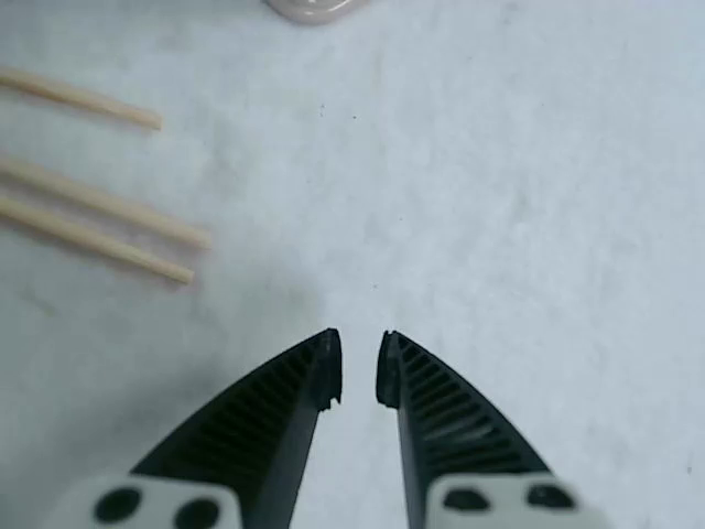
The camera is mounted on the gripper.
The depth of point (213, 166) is 14.4 centimeters.
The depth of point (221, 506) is 7.0 centimeters.
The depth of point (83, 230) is 12.9 centimeters.
